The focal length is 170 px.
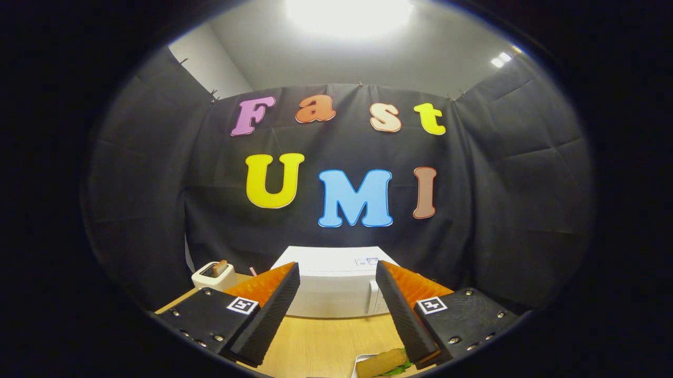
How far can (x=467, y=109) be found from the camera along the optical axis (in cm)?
78.9

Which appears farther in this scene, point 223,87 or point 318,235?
point 223,87

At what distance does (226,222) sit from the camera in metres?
0.766

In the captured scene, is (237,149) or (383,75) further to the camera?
(383,75)

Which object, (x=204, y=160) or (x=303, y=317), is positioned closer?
(x=303, y=317)

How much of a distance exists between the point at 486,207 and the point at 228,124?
1609mm

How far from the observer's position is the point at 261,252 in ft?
2.520

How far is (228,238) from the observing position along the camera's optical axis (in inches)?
29.95

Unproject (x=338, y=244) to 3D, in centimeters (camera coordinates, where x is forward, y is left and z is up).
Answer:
(78.2, 1.0, -26.5)

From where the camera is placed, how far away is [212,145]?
79.9 centimetres

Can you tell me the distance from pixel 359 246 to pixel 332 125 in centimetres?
73.0

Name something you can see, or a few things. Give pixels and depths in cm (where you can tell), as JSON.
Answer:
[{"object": "food", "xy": [383, 364]}, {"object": "white microwave", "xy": [331, 286], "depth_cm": 43.8}, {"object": "small white toaster", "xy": [214, 275], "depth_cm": 42.8}, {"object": "wooden table", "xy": [326, 340]}]

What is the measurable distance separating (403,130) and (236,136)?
968 mm

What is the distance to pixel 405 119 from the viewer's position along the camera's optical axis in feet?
2.865

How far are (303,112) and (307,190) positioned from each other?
53.7 cm

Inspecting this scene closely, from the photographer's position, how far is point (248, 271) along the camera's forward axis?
0.759 m

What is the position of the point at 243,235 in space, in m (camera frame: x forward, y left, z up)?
(0.769, 0.503, -0.238)

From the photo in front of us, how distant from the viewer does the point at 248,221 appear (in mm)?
778
